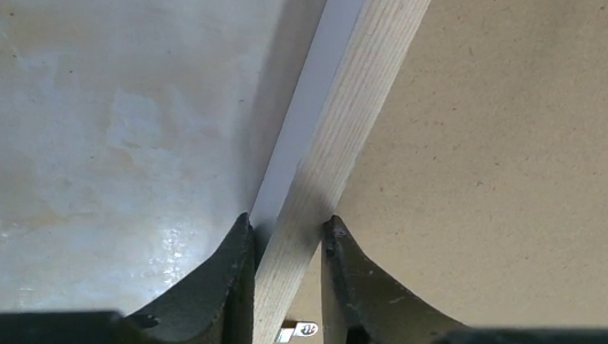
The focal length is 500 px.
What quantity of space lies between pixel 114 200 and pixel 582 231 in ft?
0.58

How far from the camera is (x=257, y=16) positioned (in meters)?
0.12

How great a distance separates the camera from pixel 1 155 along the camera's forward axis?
125 mm

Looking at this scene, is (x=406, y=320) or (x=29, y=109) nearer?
(x=406, y=320)

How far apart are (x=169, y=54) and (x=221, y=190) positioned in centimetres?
4.5

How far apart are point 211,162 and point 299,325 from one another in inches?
3.23

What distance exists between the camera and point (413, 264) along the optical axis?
0.19 meters

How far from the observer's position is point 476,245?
0.620 ft

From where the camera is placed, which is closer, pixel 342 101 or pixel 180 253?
pixel 342 101

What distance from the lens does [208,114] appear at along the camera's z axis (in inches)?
5.19

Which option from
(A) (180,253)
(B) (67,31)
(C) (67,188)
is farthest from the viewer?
(A) (180,253)

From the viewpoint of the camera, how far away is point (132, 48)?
117mm

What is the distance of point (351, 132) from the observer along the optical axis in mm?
131

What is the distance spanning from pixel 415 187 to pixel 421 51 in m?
0.05

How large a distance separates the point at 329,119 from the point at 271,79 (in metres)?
0.02

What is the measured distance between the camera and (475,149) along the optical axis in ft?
0.52

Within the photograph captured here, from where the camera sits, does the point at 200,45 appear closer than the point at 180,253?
Yes

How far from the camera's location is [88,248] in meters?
0.15

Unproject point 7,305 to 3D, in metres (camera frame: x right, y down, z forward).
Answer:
(-0.094, 0.042, 0.155)

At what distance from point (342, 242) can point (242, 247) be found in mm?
24

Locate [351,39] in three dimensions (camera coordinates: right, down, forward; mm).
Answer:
(11, -31, 116)

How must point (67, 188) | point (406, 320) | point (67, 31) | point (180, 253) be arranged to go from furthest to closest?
1. point (180, 253)
2. point (67, 188)
3. point (67, 31)
4. point (406, 320)

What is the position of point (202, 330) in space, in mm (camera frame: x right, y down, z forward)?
(-14, 21, 67)
